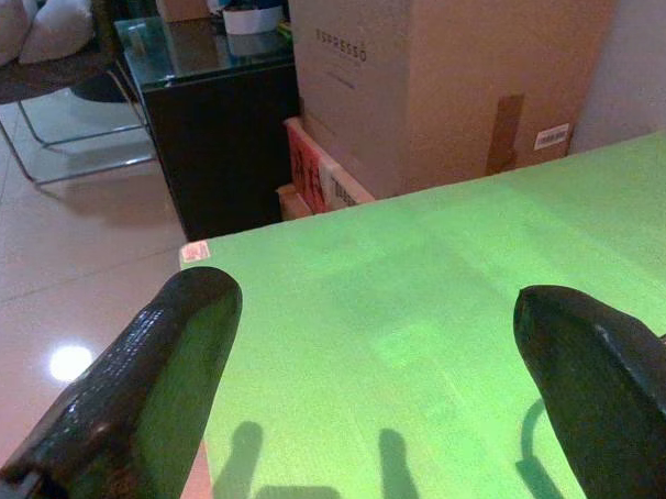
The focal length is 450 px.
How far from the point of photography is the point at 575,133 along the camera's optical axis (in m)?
0.644

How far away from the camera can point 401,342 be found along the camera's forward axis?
0.301 meters

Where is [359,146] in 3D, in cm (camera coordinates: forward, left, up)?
(62.0, -3.8, 14.3)

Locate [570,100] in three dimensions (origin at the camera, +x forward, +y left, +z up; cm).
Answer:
(59.8, -32.8, 20.5)

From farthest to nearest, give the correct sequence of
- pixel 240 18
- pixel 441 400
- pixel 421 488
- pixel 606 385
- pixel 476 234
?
pixel 240 18
pixel 476 234
pixel 441 400
pixel 421 488
pixel 606 385

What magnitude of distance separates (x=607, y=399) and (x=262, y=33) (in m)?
0.989

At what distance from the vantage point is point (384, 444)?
245mm

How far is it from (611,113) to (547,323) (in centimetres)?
64.2

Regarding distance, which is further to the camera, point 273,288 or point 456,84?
point 456,84

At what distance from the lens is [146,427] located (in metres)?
0.062

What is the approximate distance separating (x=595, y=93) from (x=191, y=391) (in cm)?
69.7

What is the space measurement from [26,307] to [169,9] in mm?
748

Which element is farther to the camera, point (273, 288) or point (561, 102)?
point (561, 102)

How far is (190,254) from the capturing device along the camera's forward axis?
0.381 metres

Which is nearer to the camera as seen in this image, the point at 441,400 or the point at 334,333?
the point at 441,400

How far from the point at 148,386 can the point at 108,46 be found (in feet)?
4.888

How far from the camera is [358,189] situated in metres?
0.647

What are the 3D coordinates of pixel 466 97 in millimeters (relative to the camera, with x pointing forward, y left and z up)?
(514, -156, 178)

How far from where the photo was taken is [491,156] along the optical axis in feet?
1.925

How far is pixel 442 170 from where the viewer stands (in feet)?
1.849

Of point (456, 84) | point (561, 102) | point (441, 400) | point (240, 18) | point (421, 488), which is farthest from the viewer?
point (240, 18)

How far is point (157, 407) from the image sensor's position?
0.064 m

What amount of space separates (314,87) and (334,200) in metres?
0.181
